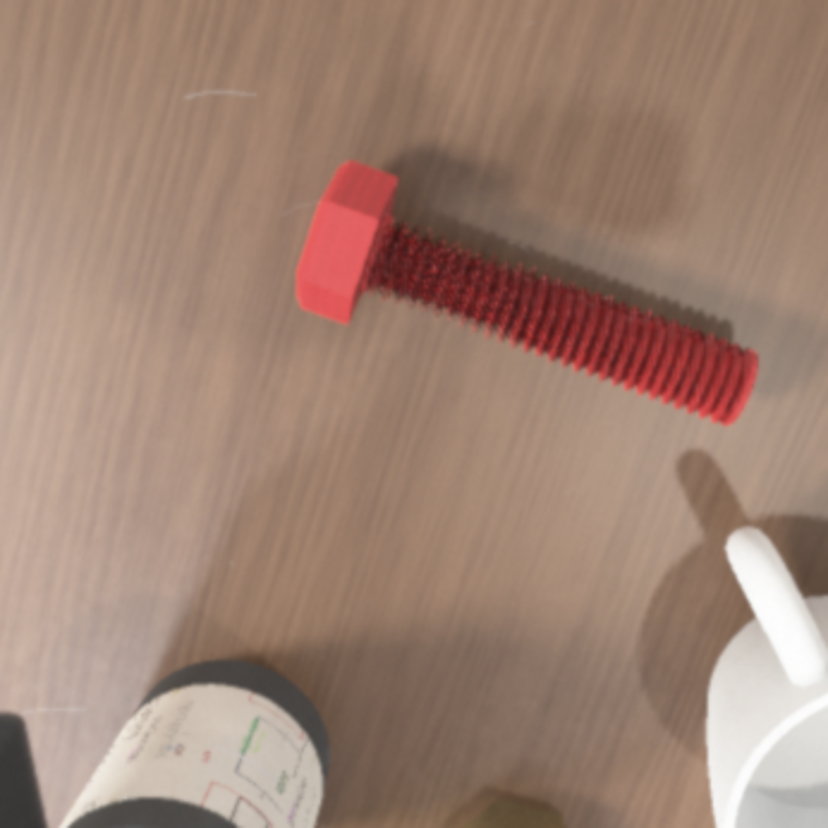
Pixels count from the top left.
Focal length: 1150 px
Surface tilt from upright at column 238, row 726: 0°
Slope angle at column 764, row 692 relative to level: 86°
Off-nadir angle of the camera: 14°
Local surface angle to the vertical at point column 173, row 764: 0°
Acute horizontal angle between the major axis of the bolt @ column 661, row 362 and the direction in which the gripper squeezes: 20°
